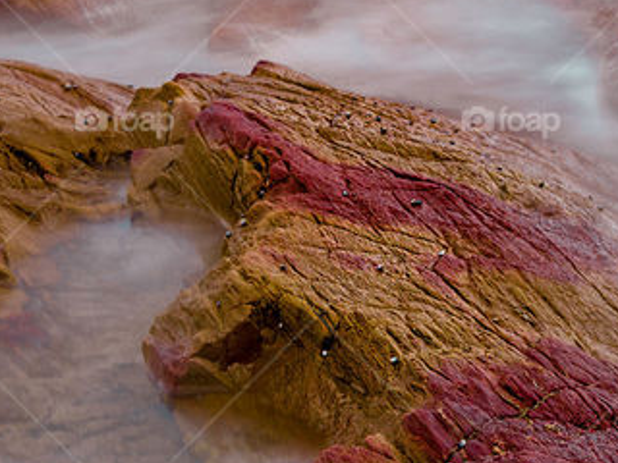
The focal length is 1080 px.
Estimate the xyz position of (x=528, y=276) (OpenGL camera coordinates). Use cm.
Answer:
(181, -38, -882)

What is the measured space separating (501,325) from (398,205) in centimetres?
158

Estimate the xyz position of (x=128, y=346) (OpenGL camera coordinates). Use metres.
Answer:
(-1.46, -0.94, -9.51)

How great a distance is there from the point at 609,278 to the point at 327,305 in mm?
2437

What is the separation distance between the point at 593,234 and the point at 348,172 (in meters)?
2.28

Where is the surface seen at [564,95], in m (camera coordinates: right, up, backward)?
(3.28, 1.73, -13.47)

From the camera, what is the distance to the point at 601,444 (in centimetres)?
742

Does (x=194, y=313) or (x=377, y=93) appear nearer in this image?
(x=194, y=313)

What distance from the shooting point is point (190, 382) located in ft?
28.9

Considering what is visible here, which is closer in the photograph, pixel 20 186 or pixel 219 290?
pixel 219 290

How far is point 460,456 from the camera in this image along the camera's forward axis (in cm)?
734

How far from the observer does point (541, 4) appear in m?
15.8

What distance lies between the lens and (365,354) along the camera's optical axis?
8.15 m

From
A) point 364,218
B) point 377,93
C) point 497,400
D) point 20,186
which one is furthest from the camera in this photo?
point 377,93

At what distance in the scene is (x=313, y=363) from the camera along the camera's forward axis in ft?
27.6

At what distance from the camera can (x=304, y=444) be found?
8.32 meters

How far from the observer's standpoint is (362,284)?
864 centimetres

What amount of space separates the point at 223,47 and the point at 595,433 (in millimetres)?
9542

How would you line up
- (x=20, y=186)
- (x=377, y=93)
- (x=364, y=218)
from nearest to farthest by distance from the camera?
1. (x=364, y=218)
2. (x=20, y=186)
3. (x=377, y=93)

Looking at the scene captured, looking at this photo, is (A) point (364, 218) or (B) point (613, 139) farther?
(B) point (613, 139)

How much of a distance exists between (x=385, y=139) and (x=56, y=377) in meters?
3.55

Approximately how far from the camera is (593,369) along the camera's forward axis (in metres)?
8.00

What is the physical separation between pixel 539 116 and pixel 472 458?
263 inches
